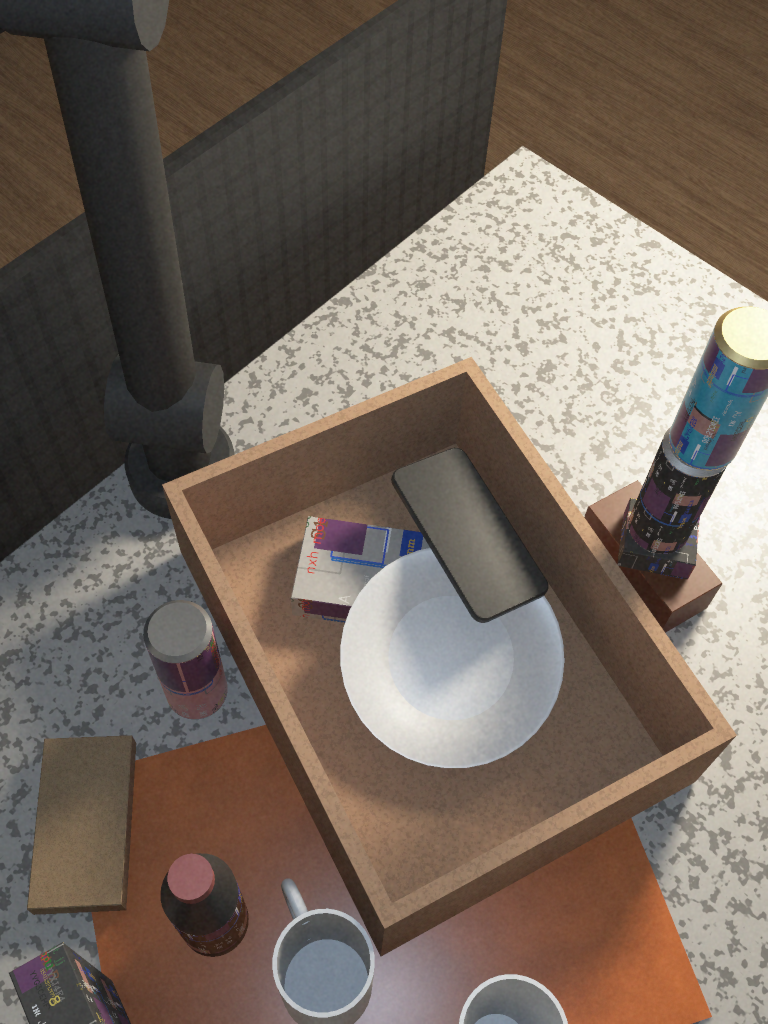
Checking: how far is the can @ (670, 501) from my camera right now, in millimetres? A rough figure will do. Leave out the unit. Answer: 901
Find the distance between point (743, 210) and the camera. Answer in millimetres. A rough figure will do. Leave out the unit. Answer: 2346
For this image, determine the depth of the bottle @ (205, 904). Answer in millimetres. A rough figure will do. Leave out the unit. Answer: 770
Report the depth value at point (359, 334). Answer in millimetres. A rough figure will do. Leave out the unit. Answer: 1191
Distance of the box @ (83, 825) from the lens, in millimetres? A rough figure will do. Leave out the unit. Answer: 904
